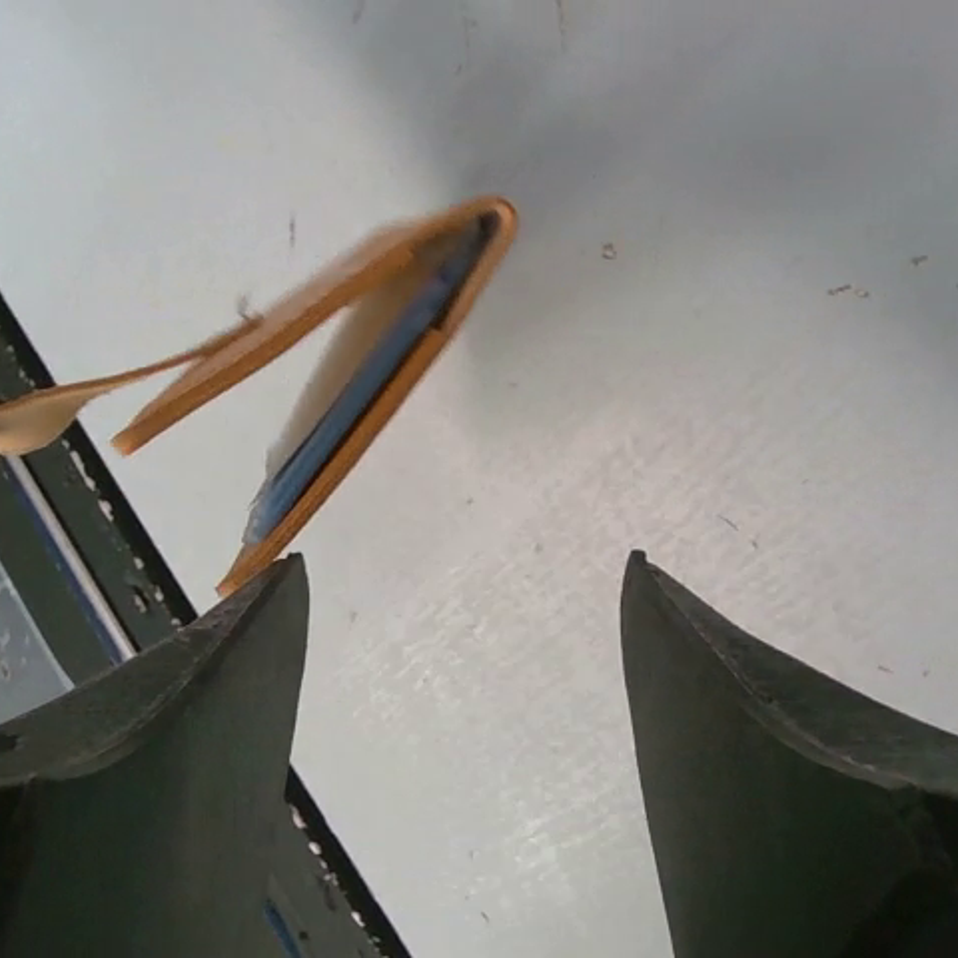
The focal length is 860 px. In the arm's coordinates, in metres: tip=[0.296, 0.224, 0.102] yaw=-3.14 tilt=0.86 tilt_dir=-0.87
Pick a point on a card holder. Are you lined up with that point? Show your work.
Card holder: at (410, 278)
Spot straight below the gripper: (679, 469)
Offset right in the image ≈ -0.023 m
Offset up in the image ≈ 0.049 m
Image right, in the arm's axes = (cos(yaw), sin(yaw)) = (cos(-3.14), sin(-3.14)) = (-1.000, -0.002)
Image up, in the arm's axes = (-sin(yaw), cos(yaw)) = (0.002, -1.000)
Move = offset right × image right + offset up × image up = -0.023 × (-1.000, -0.002) + 0.049 × (0.002, -1.000) = (0.023, -0.049) m
Goal = tip + move = (0.296, 0.224) + (0.023, -0.049) = (0.319, 0.175) m
Length of the move = √(0.023² + (-0.049)²) = 0.054 m
Lined up (within 0.02 m)? 0.054 ≥ 0.02, so no
